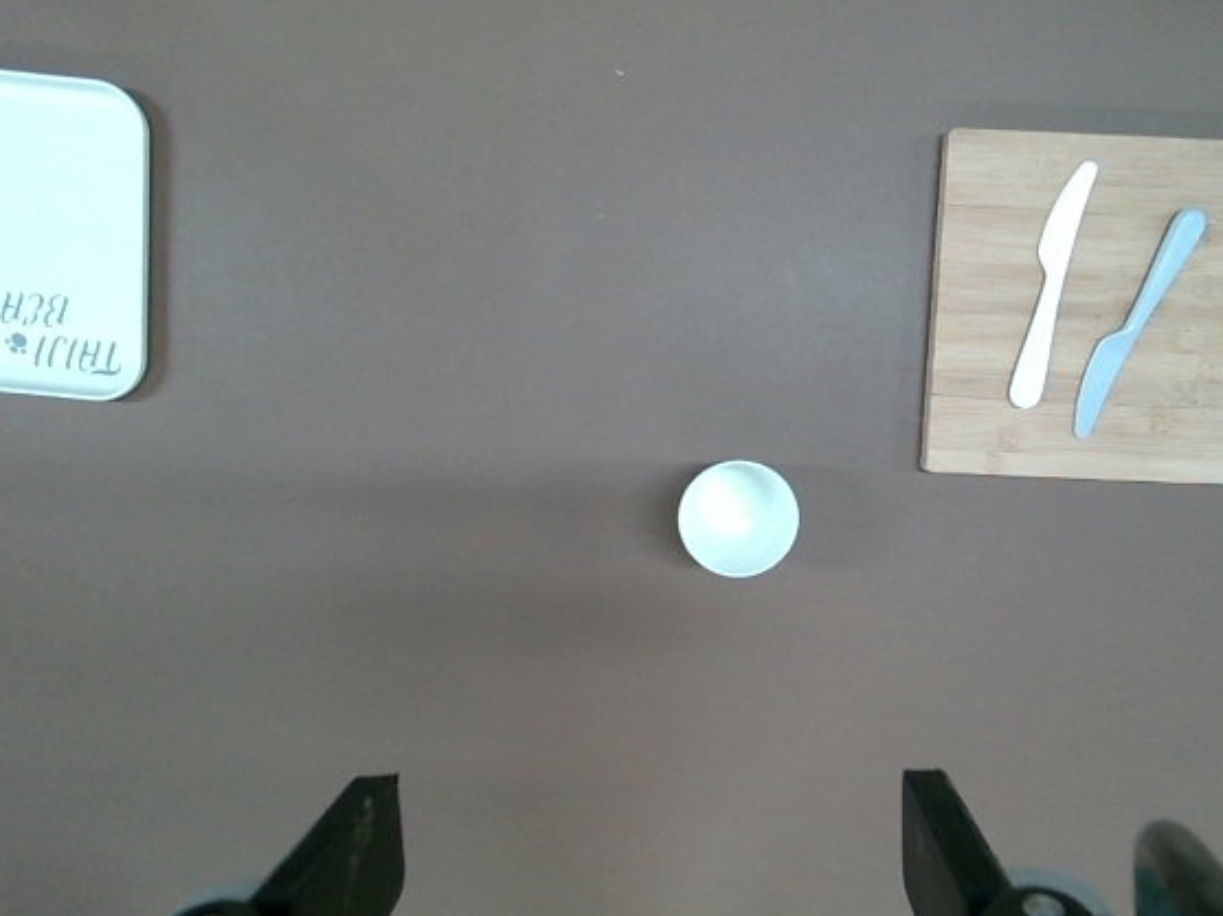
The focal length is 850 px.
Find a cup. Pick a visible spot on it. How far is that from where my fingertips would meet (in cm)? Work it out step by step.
Where the fingertips would meet: pixel (651, 785), depth ~ 16.4 cm
Cup: pixel (738, 510), depth ~ 59.3 cm
Ahead = object depth - fingertip depth = 59.3 - 16.4 = 42.9 cm
Right of the fingertips ~ 3.2 cm
Down from the fingertips ~ -3.5 cm
Distance = sqrt(ahead**2 + right**2 + down**2) = sqrt(42.9**2 + 3.2**2 + (-3.5)**2) = 43.2 cm
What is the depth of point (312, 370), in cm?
61.1
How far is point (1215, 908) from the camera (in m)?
0.11
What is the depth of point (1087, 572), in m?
0.63
